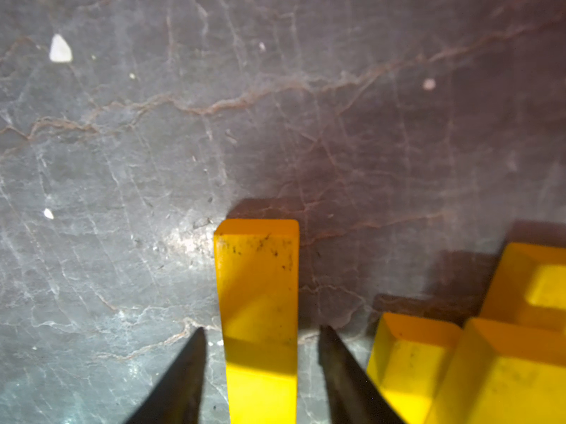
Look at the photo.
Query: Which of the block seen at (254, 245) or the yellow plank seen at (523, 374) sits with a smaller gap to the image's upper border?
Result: the block
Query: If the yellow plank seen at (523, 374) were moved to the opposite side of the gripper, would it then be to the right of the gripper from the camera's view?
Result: no
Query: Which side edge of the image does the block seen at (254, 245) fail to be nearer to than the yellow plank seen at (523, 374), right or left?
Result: right
